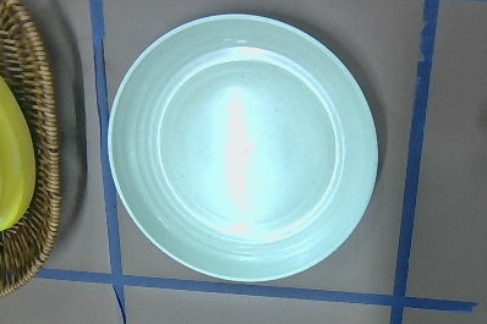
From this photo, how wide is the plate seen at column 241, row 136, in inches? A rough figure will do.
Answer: 8 in
